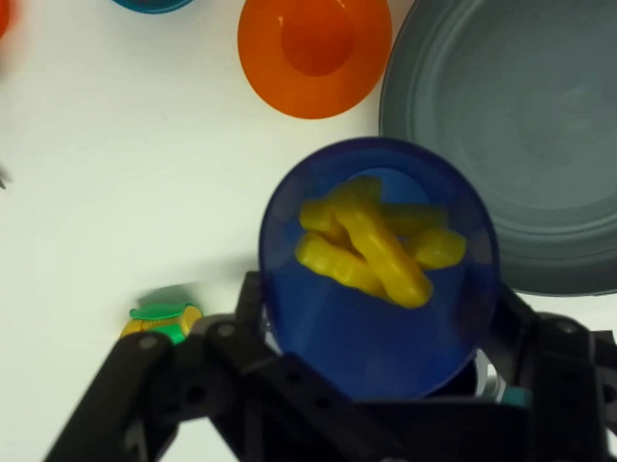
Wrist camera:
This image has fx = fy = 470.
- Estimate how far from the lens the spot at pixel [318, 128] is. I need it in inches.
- Approximately 13.2 inches.
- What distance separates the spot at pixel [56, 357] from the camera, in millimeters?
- Approximately 434 millimeters.
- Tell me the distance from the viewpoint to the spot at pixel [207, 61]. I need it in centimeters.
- Approximately 31.9 centimeters.
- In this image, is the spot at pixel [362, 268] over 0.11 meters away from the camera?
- Yes.
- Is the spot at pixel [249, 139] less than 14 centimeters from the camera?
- No.
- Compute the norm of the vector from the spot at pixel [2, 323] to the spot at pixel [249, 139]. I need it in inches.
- Approximately 11.7 inches.
